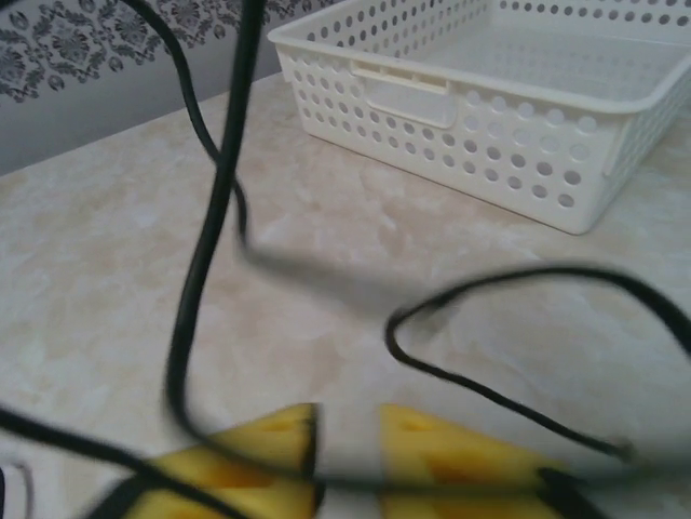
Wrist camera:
Operator: From where the camera is, is the spot at pixel 610,452 the more distant one compared to the spot at pixel 439,463?
Robot: Yes.
Operator: Need depth of the spot at pixel 287,105 from the camera.
Robot: It's about 41.1 centimetres away.
Operator: At what distance from the camera does the spot at pixel 391,83 appear?
Robot: It's roughly 25.3 centimetres from the lens.
Operator: What distance separates the spot at pixel 492,357 from the camera?
Robot: About 19.2 centimetres from the camera.
Operator: In this picture, how far from the camera is the spot at pixel 70,209?
Robot: Somewhere near 32.3 centimetres.
